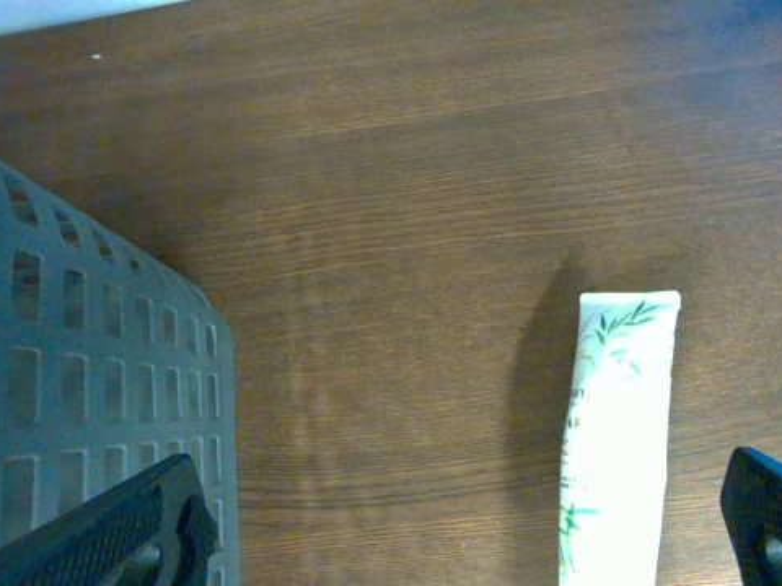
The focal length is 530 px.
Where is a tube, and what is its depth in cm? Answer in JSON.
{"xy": [615, 441], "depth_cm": 29.6}
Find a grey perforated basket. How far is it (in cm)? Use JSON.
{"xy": [90, 389], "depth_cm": 21.2}
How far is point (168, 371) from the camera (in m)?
0.274
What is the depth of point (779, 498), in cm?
7.8
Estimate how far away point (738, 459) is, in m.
0.090
